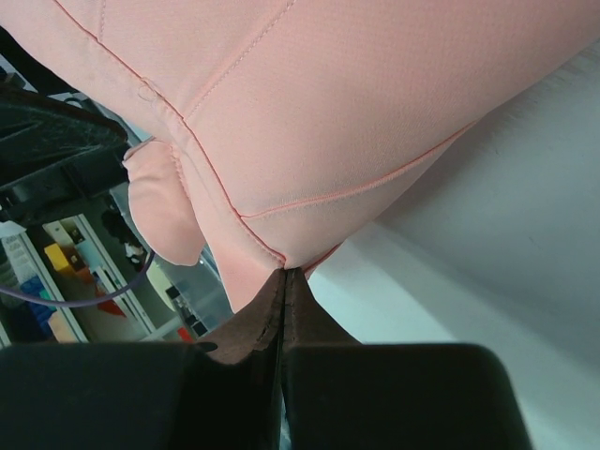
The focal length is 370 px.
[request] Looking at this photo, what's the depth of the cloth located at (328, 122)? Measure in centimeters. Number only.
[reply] 11.0
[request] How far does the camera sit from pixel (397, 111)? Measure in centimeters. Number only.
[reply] 9.4
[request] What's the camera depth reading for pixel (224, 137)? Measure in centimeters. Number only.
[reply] 14.1
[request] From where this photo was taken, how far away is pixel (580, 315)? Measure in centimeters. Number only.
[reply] 9.9
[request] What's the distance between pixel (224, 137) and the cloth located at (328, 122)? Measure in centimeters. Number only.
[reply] 4.9
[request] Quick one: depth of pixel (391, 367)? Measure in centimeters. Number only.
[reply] 3.2
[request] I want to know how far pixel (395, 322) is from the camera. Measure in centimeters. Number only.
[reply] 18.0
